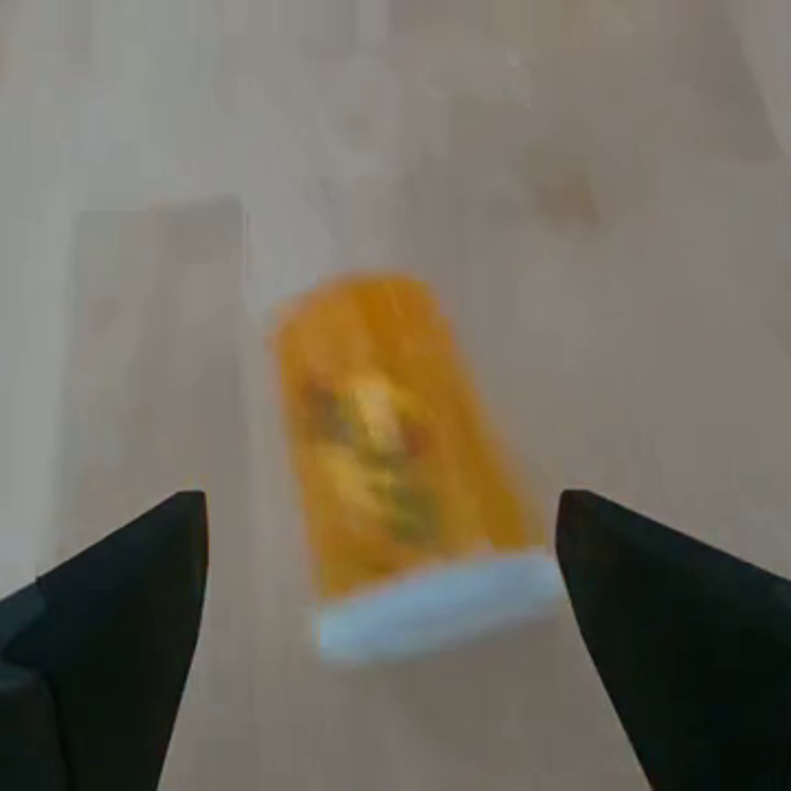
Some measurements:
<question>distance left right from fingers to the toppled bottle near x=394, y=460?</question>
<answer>Right 0.3 centimeters</answer>
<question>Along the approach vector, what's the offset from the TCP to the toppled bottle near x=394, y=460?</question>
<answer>About 2.3 centimeters</answer>
